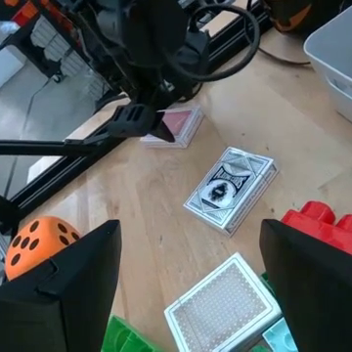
In the left-right direction, how far is the red brick at (330,225) from the fingers in centimetres? Tell me briefly. My estimate is 12.1 centimetres to the right.
Align with the white card pack at (230,189): left or right? Tell me briefly. Right, I think.
Along the approach vector, what's the offset from the TCP to the red brick at (330,225) in centimetres? Tell me briefly. It's 11.7 centimetres.
How much more must the gripper move forward for its fingers to be level with the white card pack at (230,189) in centimetres? Tell me briefly. 21.4 centimetres or so.
